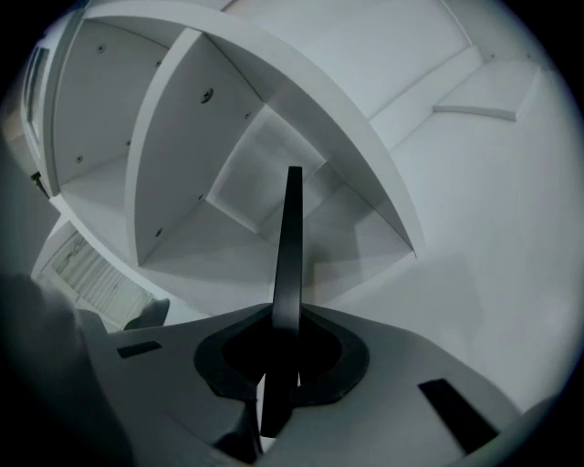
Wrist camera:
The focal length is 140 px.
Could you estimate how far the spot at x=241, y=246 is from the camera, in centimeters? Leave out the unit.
31.6

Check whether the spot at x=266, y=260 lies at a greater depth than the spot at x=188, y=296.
Yep.

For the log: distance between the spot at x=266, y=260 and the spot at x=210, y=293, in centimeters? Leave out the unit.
16.7

